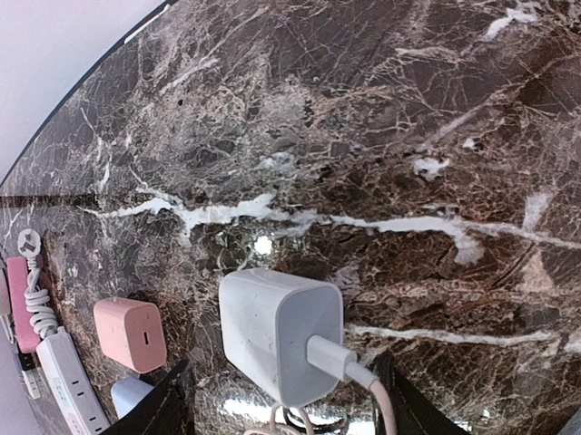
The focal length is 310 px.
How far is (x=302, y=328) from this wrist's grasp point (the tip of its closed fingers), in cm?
1.9

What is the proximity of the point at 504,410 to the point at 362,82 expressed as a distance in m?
0.145

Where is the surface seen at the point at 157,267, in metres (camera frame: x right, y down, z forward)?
(-0.075, 0.030, 0.175)

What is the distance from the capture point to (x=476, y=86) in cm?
9.0

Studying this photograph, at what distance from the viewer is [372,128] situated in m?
0.111

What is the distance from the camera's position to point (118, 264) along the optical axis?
7.80 inches

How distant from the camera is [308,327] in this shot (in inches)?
3.66

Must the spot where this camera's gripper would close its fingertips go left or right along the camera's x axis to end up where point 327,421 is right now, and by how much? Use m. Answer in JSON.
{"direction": "right", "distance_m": 0.021}

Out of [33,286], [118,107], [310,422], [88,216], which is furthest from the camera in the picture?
[33,286]

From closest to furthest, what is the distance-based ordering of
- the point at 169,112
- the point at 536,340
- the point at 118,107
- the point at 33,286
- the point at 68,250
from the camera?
1. the point at 536,340
2. the point at 169,112
3. the point at 118,107
4. the point at 68,250
5. the point at 33,286

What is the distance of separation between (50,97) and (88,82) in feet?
0.345

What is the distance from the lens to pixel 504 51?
3.26 inches

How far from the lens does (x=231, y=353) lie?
0.114m

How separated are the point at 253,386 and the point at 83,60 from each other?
303 millimetres

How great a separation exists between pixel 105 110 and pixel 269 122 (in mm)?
154

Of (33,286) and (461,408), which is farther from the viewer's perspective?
(33,286)

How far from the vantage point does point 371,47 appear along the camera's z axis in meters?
0.108

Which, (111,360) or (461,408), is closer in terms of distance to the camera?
(461,408)

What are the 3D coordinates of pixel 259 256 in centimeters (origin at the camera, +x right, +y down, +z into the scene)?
(-1.0, 1.7, 13.8)

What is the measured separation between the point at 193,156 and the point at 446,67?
0.411ft

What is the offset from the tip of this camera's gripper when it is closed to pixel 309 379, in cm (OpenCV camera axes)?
(0.8, 0.1, -0.1)

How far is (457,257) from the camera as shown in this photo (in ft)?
0.321

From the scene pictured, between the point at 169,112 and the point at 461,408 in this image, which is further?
the point at 169,112

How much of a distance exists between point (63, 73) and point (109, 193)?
165 mm

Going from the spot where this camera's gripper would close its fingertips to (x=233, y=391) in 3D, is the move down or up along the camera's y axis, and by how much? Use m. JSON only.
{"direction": "down", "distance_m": 0.043}

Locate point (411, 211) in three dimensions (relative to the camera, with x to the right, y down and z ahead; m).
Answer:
(0.047, -0.002, 0.105)

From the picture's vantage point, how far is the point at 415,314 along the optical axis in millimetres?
106
